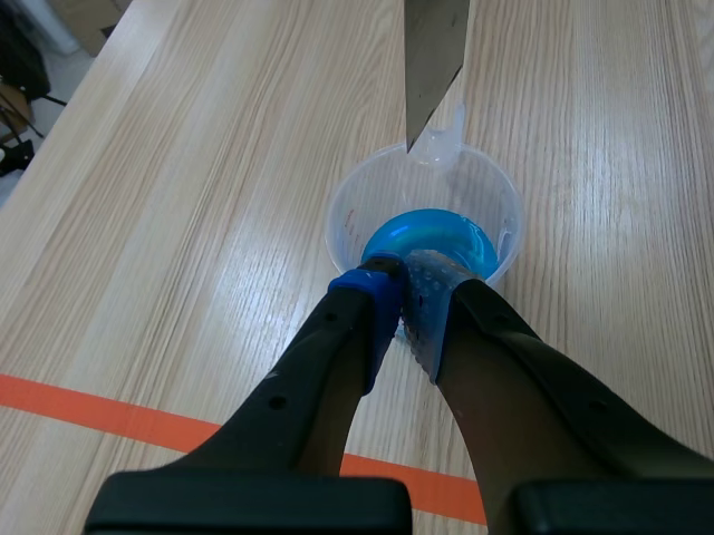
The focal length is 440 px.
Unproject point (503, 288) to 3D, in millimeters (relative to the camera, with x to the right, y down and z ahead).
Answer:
(89, 8, 273)

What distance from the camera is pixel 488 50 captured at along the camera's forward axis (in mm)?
367

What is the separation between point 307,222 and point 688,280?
0.245 meters

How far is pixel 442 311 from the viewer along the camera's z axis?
10.6 centimetres

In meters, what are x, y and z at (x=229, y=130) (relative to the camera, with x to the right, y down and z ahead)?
(-0.115, -0.127, 0.384)

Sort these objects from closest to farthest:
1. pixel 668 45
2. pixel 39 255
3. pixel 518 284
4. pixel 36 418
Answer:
pixel 518 284 → pixel 36 418 → pixel 668 45 → pixel 39 255

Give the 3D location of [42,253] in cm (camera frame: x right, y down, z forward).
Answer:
(-26.4, -1.8, 36.1)

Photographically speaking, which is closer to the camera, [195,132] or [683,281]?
[683,281]

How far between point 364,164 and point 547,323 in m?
0.142

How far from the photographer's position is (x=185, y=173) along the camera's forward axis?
0.371 metres

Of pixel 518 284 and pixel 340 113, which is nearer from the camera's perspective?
pixel 518 284

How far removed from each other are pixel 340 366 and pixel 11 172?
1957mm

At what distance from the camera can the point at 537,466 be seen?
0.233 ft

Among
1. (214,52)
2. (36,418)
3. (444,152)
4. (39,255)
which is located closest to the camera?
(444,152)

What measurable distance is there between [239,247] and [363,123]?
0.143m

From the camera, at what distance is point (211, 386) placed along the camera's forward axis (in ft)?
0.922

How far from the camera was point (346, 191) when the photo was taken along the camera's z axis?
0.738ft

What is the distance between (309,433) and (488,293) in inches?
2.15

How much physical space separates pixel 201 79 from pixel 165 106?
43mm

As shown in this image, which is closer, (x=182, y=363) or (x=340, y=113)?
(x=182, y=363)

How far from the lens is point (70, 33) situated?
1834mm

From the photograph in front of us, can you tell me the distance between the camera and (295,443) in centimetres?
6.1

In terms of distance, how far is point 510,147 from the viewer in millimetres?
319
